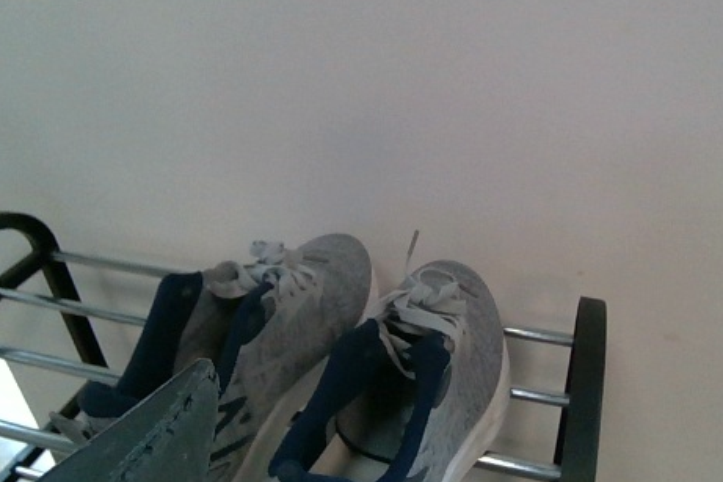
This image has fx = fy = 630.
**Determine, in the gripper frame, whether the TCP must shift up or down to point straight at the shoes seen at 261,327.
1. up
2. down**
2

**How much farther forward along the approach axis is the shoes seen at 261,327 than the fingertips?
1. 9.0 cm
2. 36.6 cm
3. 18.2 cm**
3

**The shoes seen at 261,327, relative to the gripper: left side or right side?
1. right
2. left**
2

